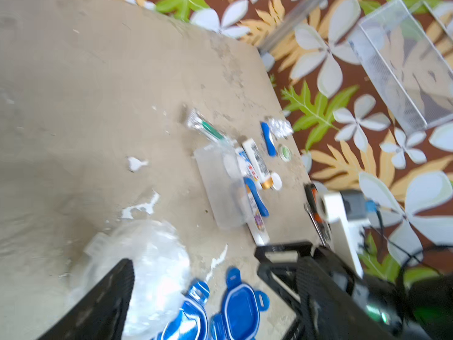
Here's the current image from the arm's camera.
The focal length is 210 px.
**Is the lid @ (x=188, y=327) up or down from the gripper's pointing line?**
down

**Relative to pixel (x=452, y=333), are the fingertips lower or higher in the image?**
higher

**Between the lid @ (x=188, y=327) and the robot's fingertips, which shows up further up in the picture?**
the robot's fingertips

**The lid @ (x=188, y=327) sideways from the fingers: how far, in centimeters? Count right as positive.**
-4.4

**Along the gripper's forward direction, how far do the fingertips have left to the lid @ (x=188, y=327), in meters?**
0.100

